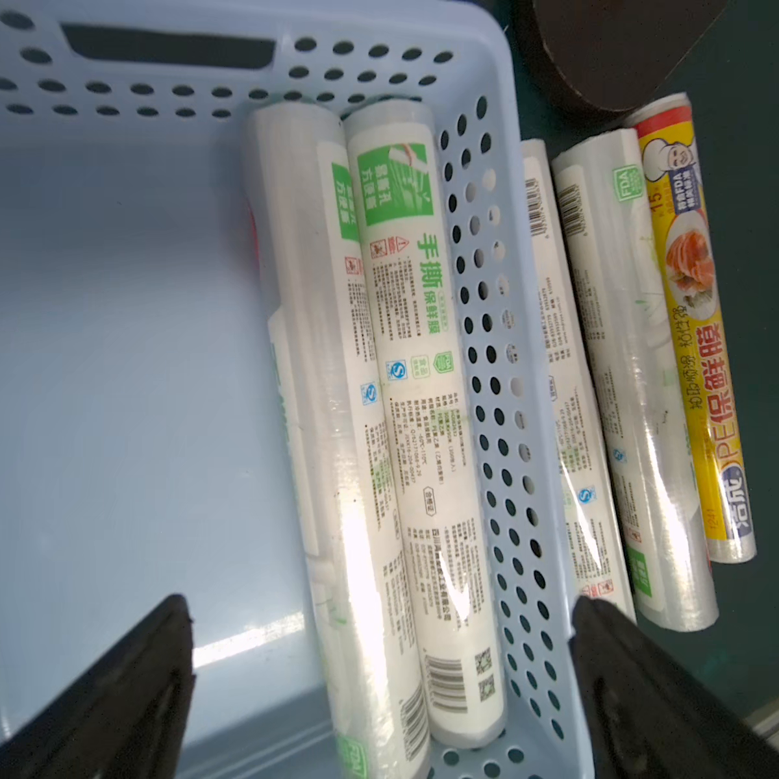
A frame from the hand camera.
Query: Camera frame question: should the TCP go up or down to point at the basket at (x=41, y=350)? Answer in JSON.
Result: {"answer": "up"}
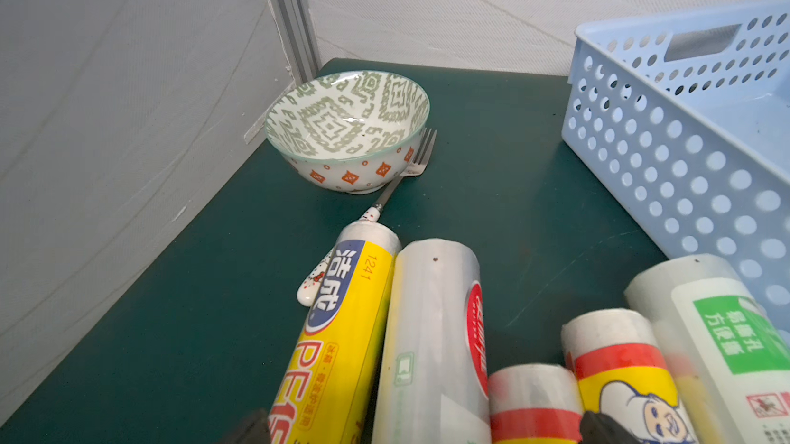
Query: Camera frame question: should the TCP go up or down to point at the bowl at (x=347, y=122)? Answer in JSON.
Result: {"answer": "up"}
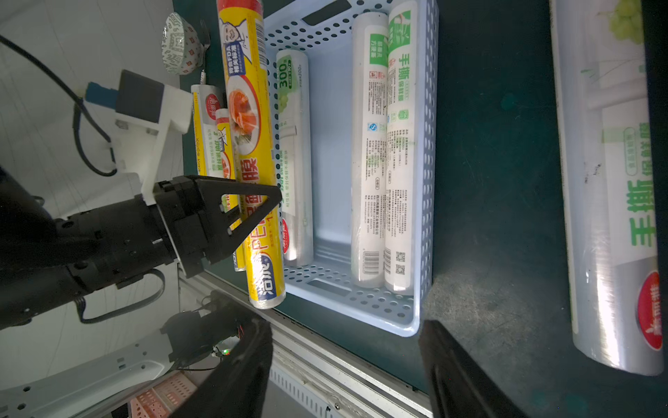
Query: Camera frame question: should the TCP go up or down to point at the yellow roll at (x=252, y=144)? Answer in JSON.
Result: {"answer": "up"}
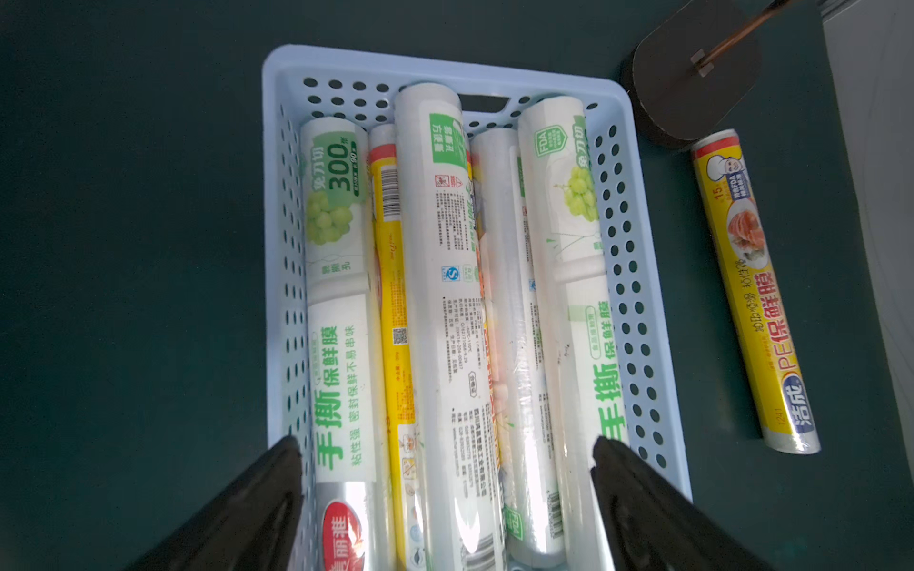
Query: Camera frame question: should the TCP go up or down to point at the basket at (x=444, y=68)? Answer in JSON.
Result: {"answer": "up"}
